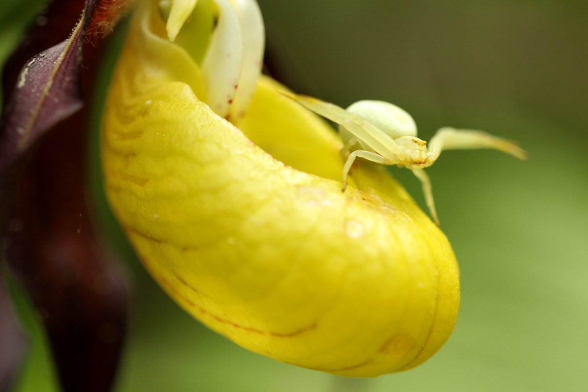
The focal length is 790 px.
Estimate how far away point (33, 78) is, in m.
0.053
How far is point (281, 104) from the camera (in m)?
0.064
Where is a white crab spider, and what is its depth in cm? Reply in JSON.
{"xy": [397, 138], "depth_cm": 5.6}
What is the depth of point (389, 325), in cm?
5.0
